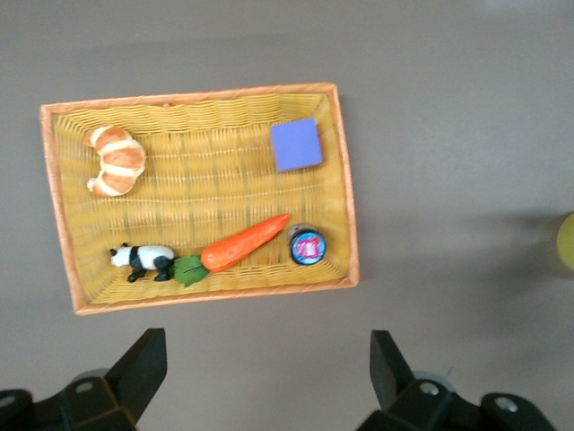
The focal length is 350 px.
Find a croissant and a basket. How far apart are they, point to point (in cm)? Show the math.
Croissant: at (122, 154), depth ≈ 46.4 cm
Basket: at (210, 183), depth ≈ 52.2 cm
Offset across the image ≈ 11.0 cm
Depth offset = 52.2 - 46.4 = 5.8 cm
Total distance = √(offset across the image² + depth offset²) = √(11.0² + 5.8²) = 12.4 cm
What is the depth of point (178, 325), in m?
0.538
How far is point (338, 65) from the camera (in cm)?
52.9
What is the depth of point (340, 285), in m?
0.482
